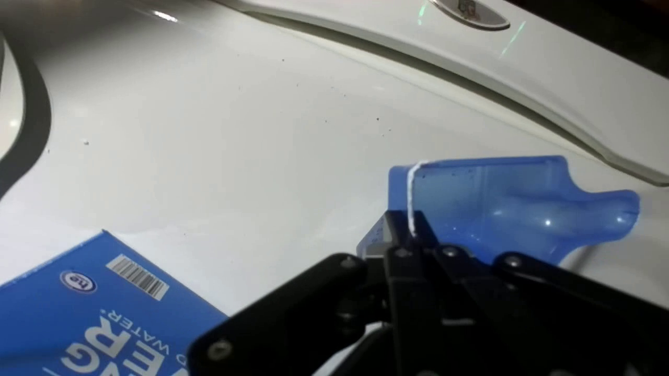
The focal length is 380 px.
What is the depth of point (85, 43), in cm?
26.9
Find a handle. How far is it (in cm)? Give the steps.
Position in the image: (601, 214)
Opposite edges: (389, 210), (639, 210)
Size in pixels = 639 − 389 = 250 px
True size ≈ 10.5 cm
Depth = focal length × true size ÷ size in pixels = 380 × 10.5 ÷ 250 = 16.0 cm
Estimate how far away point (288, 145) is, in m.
0.293
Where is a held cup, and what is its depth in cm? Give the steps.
Position in the image: (486, 198)
Opposite edges: (390, 210), (639, 210)
Size in pixels = 639 − 390 = 249 px
True size ≈ 10.5 cm
Depth = focal length × true size ÷ size in pixels = 380 × 10.5 ÷ 249 = 16.0 cm
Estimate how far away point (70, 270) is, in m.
0.221
